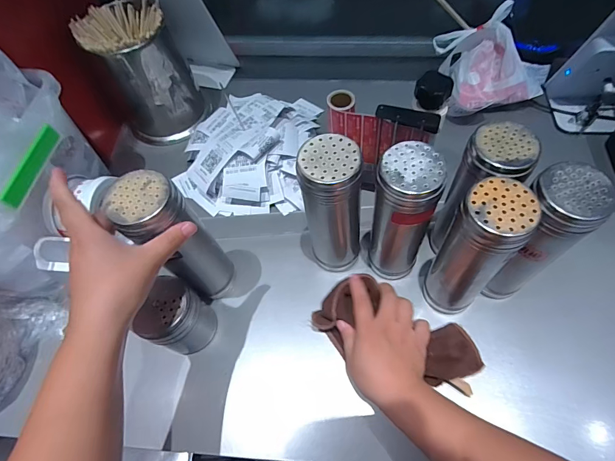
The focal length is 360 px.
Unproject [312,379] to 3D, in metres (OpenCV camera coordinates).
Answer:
(0.008, 0.187, 0.448)

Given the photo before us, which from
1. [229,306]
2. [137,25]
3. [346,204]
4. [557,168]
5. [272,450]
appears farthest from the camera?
[137,25]

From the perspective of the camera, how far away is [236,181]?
0.520m

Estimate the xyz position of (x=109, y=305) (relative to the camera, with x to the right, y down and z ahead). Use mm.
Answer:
(-148, 56, 281)

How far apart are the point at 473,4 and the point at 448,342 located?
1.940ft

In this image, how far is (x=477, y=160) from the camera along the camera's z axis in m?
0.324

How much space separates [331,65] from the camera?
0.710 m

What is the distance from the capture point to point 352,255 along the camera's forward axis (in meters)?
0.472

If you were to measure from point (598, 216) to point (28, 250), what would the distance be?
1.955 ft

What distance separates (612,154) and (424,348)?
0.446 m

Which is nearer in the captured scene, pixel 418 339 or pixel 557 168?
pixel 557 168

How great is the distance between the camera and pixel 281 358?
1.497 ft

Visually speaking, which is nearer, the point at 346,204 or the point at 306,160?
the point at 306,160

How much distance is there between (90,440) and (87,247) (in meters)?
0.138

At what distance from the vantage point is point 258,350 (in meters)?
0.456

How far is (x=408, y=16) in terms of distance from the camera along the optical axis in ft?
2.295

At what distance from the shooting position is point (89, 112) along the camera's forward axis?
62.2 centimetres

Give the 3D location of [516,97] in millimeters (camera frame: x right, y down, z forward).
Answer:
(337, -215, 556)

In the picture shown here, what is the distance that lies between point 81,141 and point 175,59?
184mm

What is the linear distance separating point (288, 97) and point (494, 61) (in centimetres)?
35.6

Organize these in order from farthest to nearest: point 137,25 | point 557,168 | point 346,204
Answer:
point 137,25
point 346,204
point 557,168

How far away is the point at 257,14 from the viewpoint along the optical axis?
779mm

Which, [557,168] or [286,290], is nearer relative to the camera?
[557,168]
